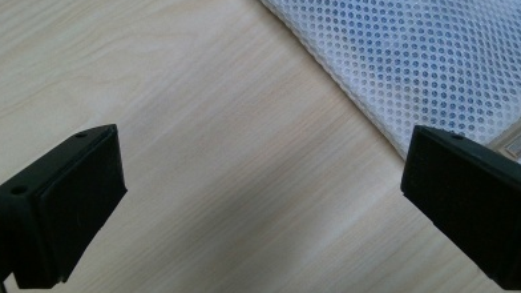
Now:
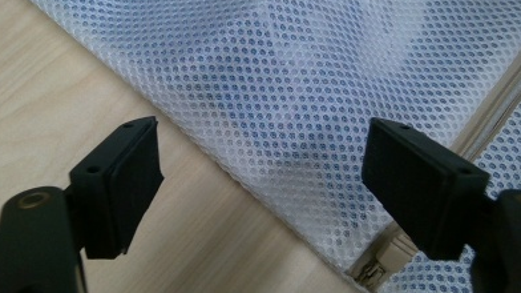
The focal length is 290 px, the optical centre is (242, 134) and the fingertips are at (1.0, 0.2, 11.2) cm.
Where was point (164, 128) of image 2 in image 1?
[283, 40]
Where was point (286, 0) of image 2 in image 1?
out of view
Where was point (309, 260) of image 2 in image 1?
[398, 171]
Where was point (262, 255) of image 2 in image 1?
[357, 159]
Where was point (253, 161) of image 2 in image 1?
[362, 75]
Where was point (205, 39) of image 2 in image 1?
out of view
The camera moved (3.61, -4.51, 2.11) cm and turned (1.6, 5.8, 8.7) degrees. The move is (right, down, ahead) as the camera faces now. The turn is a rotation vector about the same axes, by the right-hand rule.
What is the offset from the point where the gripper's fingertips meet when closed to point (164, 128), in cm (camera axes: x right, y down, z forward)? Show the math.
Same point in image 1: (283, 40)
Lens distortion: small
Corrected for the turn = (283, 40) rotated by (-1.6, -5.8, -8.7) degrees = (239, 47)
Disparity in y = 47 − 128 = -81 px
Pixels from centre = 47 − 134 = -87 px
Depth = (focal length × move down − pixels from centre × move ahead) / disparity = (290 × (-4.51) − (-87) × 2.11) / (-81) = (-1307.9 − (-183.57)) / (-81) = -1124.33 / (-81) = 13.9 cm
Right of the camera = (x − centre x) × depth / focal length = (164 − 242) × 13.9 / 290 = -3.7 cm
Down from the camera = (y − centre y) × depth / focal length = (128 − 134) × 13.9 / 290 = -0.3 cm
Offset = (right, down, depth) − fingertips = (-3.7, -0.3, 13.9) − (1.0, 0.2, 11.2) = (-4.7, -0.5, 2.7) cm
If I closed now, would that point be between the fingertips? no
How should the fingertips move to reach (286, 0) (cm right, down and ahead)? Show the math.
Same point in image 1: out of view, so can't triangulate
Estimated depth ≈ 14.6 cm
Right of the camera = (x − centre x) × depth / focal length = (286 − 242) × 14.6 / 290 = 2.2 cm
Down from the camera = (y − centre y) × depth / focal length = (0 − 134) × 14.6 / 290 = -6.7 cm
Offset = (right, down, depth) − fingertips = (2.2, -6.7, 14.6) − (1.0, 0.2, 11.2) = (1.2, -6.9, 3.4) cm
If I closed now, would that point be between the fingertips? no
